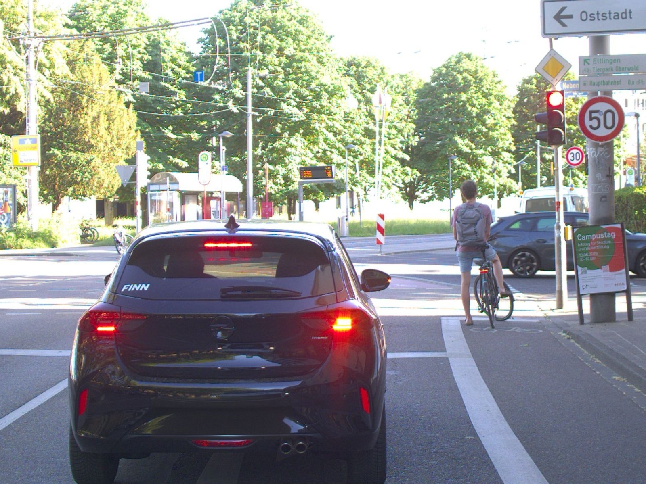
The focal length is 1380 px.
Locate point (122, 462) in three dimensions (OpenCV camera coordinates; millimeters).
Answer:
(-1090, 1190, 7505)

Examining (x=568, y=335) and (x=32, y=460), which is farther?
(x=568, y=335)

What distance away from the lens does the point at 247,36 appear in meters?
73.9

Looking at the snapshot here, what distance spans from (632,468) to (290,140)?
68.1 metres

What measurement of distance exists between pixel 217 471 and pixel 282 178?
6830 centimetres

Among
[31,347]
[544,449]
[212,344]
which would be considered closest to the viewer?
[212,344]

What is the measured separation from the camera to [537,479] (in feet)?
25.8

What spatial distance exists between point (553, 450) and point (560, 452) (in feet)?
0.14

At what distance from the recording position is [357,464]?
736cm

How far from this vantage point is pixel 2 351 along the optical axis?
1443cm

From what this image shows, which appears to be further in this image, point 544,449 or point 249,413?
point 544,449

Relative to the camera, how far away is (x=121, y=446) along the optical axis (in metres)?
6.95

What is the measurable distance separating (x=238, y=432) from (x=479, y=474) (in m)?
1.80

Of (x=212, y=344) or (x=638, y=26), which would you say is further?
(x=638, y=26)

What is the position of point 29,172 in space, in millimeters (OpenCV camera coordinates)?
(-13055, -3054, 61429)

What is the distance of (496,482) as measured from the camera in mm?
7885

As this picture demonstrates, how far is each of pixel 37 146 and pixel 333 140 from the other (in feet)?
82.2

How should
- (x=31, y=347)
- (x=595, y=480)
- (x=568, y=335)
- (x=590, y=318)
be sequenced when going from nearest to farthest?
(x=595, y=480)
(x=31, y=347)
(x=568, y=335)
(x=590, y=318)

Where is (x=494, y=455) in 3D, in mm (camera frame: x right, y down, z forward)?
(1067, 1319, 8607)

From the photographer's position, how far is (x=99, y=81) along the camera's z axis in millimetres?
62863

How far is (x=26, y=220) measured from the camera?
184 feet

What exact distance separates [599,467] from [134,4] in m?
70.1

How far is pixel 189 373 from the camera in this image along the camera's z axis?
686 cm
